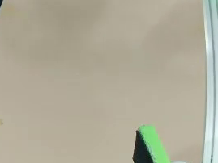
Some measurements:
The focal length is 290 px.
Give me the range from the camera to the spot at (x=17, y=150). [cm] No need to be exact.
About 66 cm from the camera.
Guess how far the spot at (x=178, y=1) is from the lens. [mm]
I'd estimate 836 mm.
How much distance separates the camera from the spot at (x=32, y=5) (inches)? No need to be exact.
Depth: 32 in.
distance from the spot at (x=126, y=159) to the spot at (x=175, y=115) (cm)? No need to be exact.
About 16 cm.
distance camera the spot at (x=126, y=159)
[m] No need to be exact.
Approximately 0.67 m.
